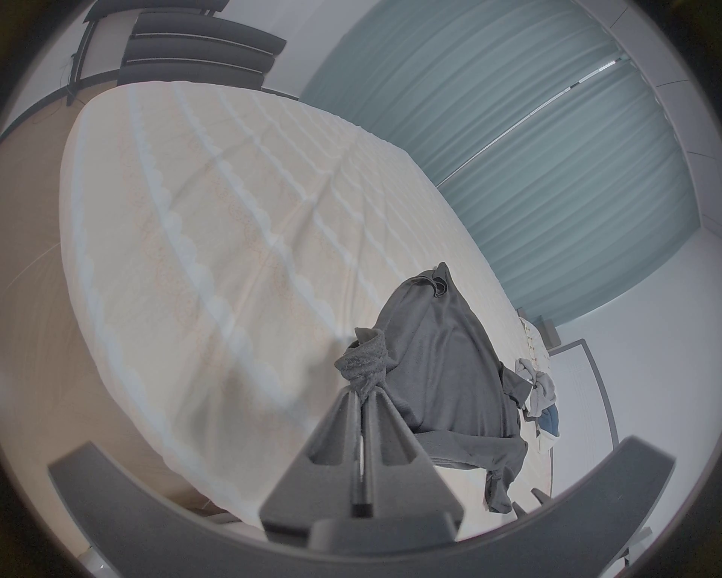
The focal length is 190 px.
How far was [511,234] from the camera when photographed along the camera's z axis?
49.20 inches

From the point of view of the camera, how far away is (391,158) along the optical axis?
66.7 cm

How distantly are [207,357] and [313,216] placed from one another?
17.9 cm

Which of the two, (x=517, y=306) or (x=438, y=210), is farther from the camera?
(x=517, y=306)

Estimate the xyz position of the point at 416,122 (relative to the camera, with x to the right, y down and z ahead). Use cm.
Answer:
(43.9, -128.2, 119.3)

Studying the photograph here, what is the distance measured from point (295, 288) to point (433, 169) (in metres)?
1.607

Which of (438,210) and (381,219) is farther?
(438,210)

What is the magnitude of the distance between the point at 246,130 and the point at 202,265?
233 mm

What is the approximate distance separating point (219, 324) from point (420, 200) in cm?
65.8

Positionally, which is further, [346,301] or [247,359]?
[346,301]

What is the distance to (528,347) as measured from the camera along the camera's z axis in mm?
998

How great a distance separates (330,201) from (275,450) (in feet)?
0.890

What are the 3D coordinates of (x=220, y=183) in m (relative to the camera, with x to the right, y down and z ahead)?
(-0.136, -0.102, 0.150)

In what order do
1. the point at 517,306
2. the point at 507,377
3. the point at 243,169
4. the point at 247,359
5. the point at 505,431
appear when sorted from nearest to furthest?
the point at 247,359 → the point at 243,169 → the point at 505,431 → the point at 507,377 → the point at 517,306

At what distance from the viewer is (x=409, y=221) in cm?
41.7

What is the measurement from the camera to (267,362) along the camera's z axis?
0.398 feet

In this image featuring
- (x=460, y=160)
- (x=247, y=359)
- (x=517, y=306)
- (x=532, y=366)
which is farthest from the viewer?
(x=517, y=306)

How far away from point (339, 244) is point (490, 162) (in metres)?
1.562

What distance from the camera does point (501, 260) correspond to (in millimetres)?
1378

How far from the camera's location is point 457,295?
37.3cm

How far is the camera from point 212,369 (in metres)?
0.096

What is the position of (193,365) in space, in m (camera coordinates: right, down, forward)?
(-0.099, 0.046, 0.089)

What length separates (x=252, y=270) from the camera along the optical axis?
142mm
